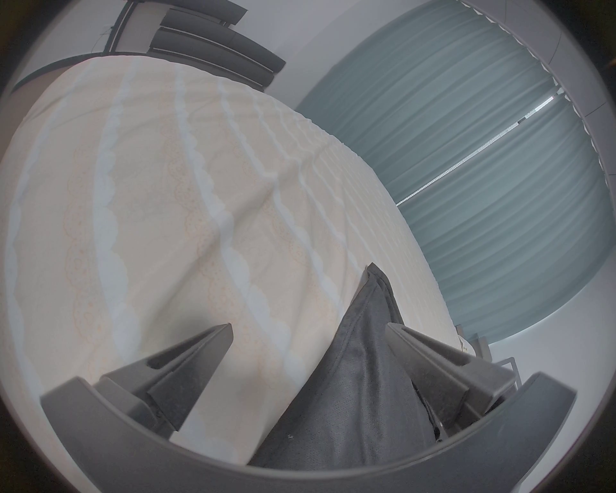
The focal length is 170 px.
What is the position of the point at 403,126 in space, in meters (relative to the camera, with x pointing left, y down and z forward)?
(-0.833, -1.047, 1.127)

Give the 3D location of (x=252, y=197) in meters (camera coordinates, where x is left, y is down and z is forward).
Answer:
(0.051, -0.046, 0.148)

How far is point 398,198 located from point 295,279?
1503 millimetres

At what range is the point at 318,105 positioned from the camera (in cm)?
151.4

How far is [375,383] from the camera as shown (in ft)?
0.401

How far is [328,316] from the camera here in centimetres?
14.5

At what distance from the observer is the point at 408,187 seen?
1.249 metres

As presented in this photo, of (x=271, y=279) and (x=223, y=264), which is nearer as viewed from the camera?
(x=223, y=264)

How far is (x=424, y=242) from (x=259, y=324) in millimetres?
1577

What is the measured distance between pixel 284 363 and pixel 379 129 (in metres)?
1.767

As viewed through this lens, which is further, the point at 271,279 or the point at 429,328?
the point at 429,328

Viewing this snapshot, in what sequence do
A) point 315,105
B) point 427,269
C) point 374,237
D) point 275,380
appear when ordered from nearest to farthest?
point 275,380 < point 374,237 < point 427,269 < point 315,105

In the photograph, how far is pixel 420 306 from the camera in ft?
1.244

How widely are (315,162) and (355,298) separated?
0.873 feet

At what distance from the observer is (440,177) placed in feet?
3.521

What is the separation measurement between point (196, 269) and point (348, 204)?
0.959ft

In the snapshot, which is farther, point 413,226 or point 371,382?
point 413,226

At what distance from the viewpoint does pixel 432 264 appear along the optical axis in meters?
1.269

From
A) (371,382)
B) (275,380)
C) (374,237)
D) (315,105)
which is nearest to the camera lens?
(275,380)

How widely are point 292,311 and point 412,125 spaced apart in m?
1.710

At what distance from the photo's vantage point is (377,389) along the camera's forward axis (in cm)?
11.7

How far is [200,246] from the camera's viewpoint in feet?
0.313

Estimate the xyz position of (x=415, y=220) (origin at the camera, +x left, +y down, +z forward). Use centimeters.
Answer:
(-93.3, -22.4, 128.2)
